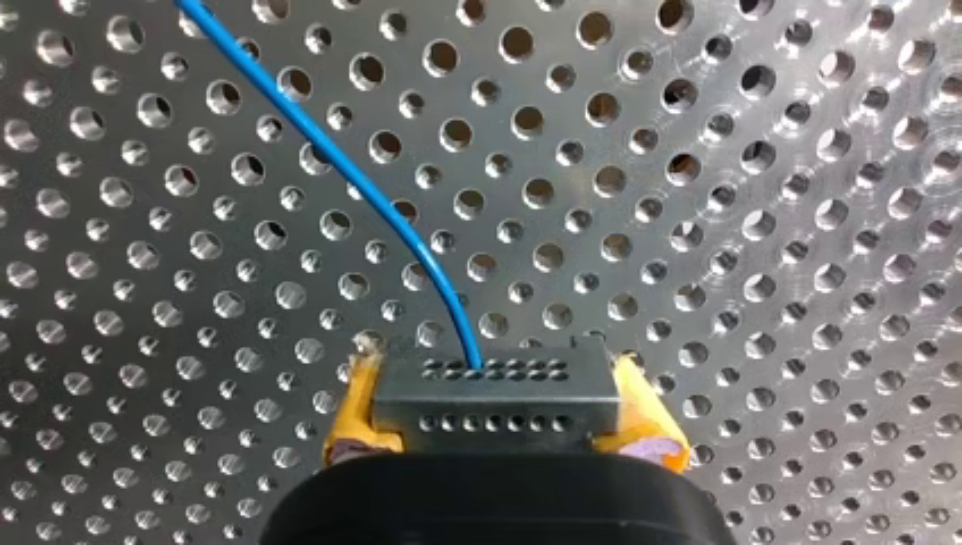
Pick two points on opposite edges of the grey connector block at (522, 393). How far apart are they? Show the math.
Physical size ≈ 4.0 cm
Edges: (375, 393), (618, 393)
Size in pixels = 618 - 375 = 243 px
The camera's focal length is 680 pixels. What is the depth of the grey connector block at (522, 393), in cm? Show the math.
Depth = focal length * physical size / size in pixels = 680 * 4.0 / 243 = 11.2 cm
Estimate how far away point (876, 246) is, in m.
0.20
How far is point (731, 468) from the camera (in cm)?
24.0
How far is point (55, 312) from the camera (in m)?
0.22
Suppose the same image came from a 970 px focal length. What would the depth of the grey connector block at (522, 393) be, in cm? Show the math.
Depth = focal length * physical size / size in pixels = 970 * 4.0 / 243 = 16.0 cm
